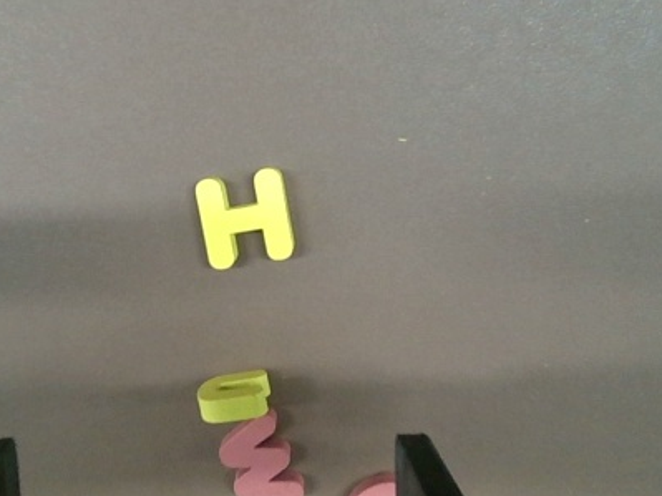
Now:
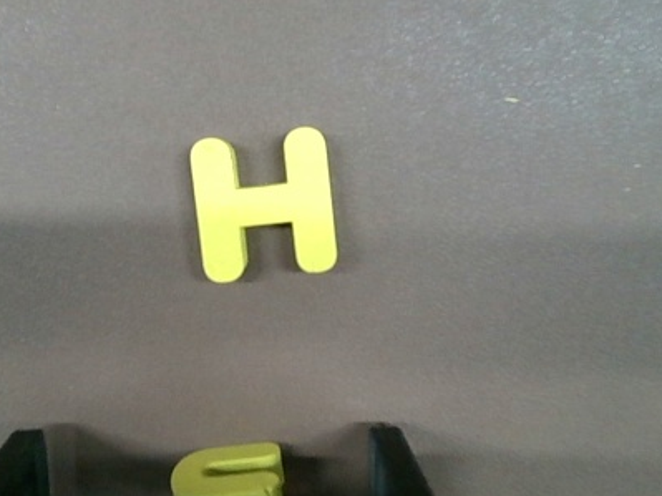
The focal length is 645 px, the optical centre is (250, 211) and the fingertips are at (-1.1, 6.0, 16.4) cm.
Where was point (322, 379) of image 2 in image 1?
[291, 326]
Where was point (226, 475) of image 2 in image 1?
[231, 389]
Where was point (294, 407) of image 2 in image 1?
[274, 344]
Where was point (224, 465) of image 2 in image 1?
[230, 384]
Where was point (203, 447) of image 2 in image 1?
[214, 371]
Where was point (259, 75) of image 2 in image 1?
[237, 132]
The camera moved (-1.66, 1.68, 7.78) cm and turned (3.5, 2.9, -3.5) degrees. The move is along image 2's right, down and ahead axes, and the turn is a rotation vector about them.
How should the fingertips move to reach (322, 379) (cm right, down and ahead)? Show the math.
Same point in image 1: (291, 326)
Lens distortion: small
Corrected for the turn = (291, 326) rotated by (-3.5, -2.9, 3.5) degrees = (250, 368)
Disparity in x = 250 - 322 = -72 px
Pixels from centre = 250 - 250 = 0 px
Depth = (focal length * move right - pixels from centre * move ahead) / disparity = (645 * (-1.66) - 0 * 7.78) / (-72) = (-1070.7 - 0) / (-72) = -1070.7 / (-72) = 14.9 cm
Right of the camera = (x - centre x) * depth / focal length = (322 - 250) * 14.9 / 645 = 1.7 cm
Down from the camera = (y - centre y) * depth / focal length = (379 - 211) * 14.9 / 645 = 3.9 cm
Offset = (right, down, depth) - fingertips = (1.7, 3.9, 14.9) - (-1.1, 6.0, 16.4) = (2.8, -2.1, -1.5) cm
Would closing now pinch that exact spot? no
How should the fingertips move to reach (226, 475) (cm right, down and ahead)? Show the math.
Same point in image 1: (231, 389)
Lens distortion: small
Corrected for the turn = (231, 389) rotated by (-3.5, -2.9, 3.5) degrees = (185, 430)
Disparity in y = 430 - 475 = -45 px
Pixels from centre = 430 - 211 = 219 px
Depth = (focal length * move down - pixels from centre * move ahead) / disparity = (645 * 1.68 - 219 * 7.78) / (-45) = (1083.6 - 1703.82) / (-45) = -620.22 / (-45) = 13.8 cm
Right of the camera = (x - centre x) * depth / focal length = (226 - 250) * 13.8 / 645 = -0.5 cm
Down from the camera = (y - centre y) * depth / focal length = (475 - 211) * 13.8 / 645 = 5.6 cm
Offset = (right, down, depth) - fingertips = (-0.5, 5.6, 13.8) - (-1.1, 6.0, 16.4) = (0.6, -0.4, -2.6) cm
Would closing now pinch that exact spot? maybe
